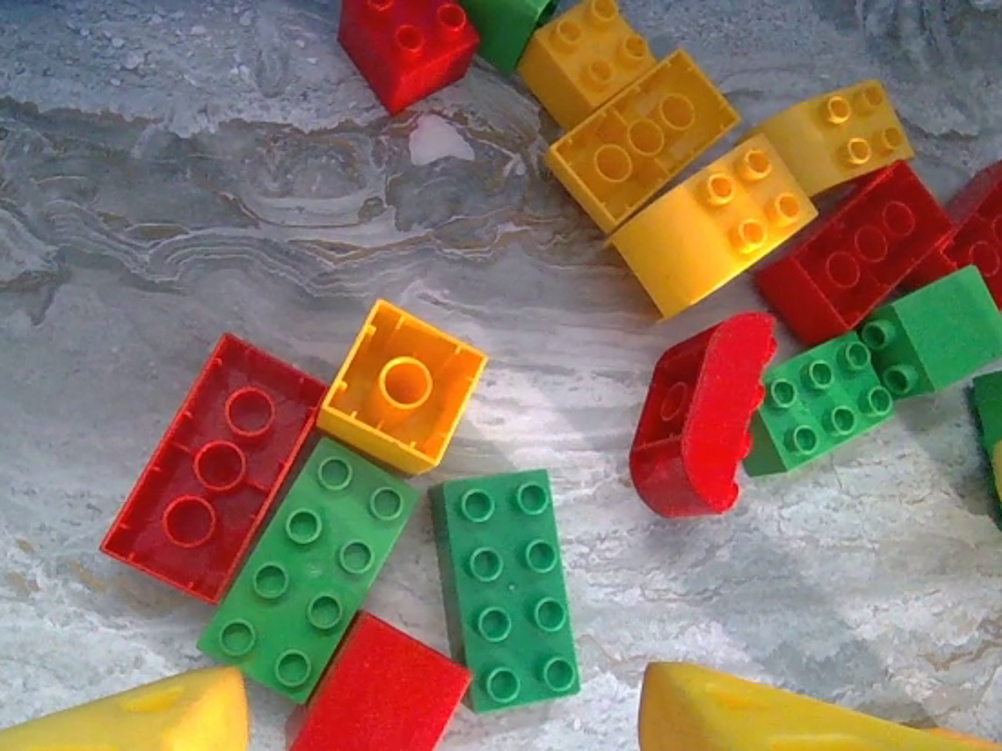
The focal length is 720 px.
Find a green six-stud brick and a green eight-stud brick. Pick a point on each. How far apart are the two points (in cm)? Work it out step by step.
Green six-stud brick: at (508, 586), depth ~ 19.7 cm
Green eight-stud brick: at (310, 570), depth ~ 18.7 cm
Difference across the image ~ 5.3 cm
Depth difference = 19.7 - 18.7 = 1.0 cm
Distance = sqrt(difference across the image**2 + depth difference**2) = sqrt(5.3**2 + 1.0**2) = 5.4 cm
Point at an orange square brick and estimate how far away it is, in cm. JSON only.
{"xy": [400, 382], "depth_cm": 18.2}
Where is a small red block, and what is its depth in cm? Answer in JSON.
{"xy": [377, 711], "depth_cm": 17.4}
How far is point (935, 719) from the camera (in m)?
0.24
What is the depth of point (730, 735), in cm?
6.9
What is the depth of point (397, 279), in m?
0.23
